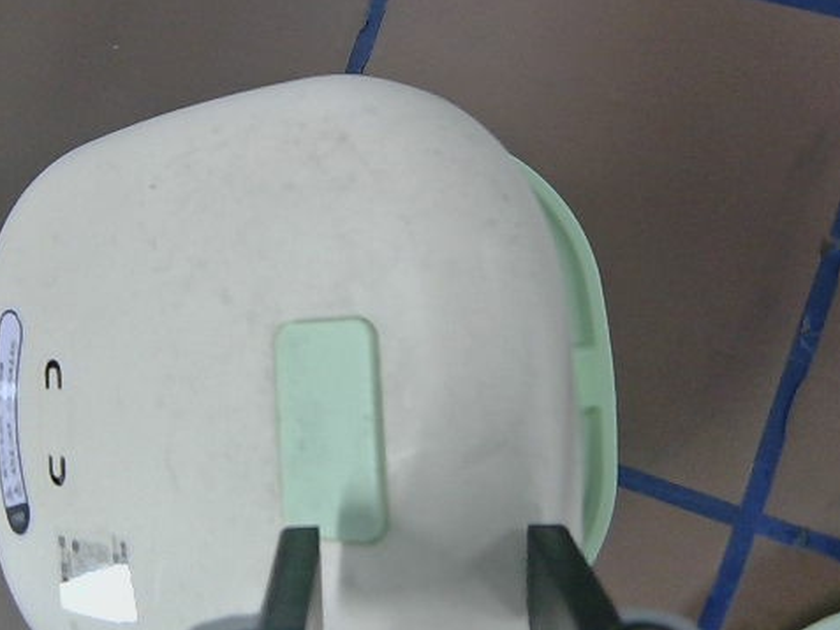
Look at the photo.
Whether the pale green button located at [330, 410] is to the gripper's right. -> no
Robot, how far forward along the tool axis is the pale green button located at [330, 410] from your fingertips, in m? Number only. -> 0.021
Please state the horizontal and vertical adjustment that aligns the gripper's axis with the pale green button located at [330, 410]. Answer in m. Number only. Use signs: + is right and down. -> [-0.019, -0.026]
